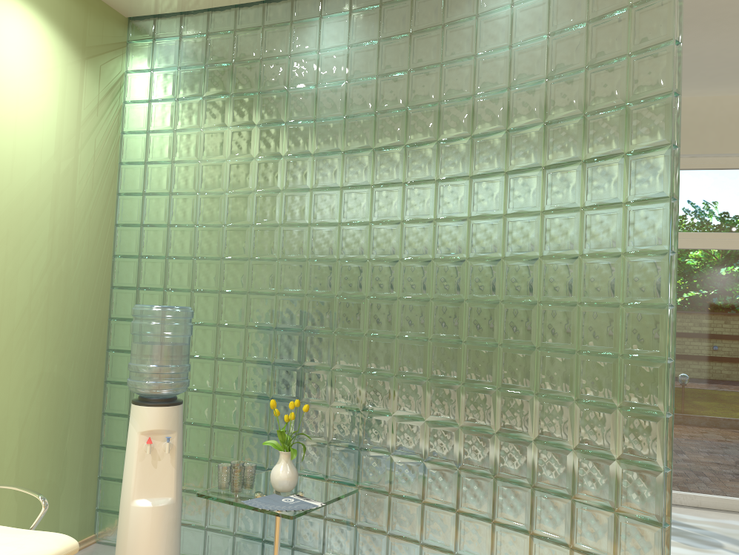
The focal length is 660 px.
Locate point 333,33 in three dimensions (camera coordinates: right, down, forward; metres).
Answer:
(-0.20, -1.39, 3.73)

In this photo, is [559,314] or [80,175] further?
[80,175]

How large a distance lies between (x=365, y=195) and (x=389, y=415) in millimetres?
1170

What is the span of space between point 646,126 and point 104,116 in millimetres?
3150

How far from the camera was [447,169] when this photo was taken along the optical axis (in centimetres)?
328

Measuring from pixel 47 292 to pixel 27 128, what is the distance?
0.89m

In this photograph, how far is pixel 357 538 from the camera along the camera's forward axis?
3431 millimetres

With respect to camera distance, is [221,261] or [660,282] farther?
[221,261]

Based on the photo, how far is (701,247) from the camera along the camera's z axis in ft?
18.7

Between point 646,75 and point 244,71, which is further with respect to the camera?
point 244,71

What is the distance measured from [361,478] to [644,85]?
7.52ft

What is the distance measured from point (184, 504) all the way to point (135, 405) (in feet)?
3.25

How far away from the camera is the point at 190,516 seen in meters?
3.91

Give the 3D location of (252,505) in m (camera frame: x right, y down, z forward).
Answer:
(-0.54, 1.04, 3.01)

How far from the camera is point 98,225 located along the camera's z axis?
4066mm

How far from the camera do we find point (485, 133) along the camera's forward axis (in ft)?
10.3

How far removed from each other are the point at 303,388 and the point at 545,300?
1.48m

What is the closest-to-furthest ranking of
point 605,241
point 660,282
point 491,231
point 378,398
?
point 660,282 → point 605,241 → point 491,231 → point 378,398

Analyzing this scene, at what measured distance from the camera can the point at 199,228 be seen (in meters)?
4.01

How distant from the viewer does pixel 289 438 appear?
129 inches

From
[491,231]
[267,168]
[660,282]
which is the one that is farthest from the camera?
[267,168]

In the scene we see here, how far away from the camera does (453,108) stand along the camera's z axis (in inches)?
129

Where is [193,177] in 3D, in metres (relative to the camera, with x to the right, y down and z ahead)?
(-1.09, -0.62, 4.06)
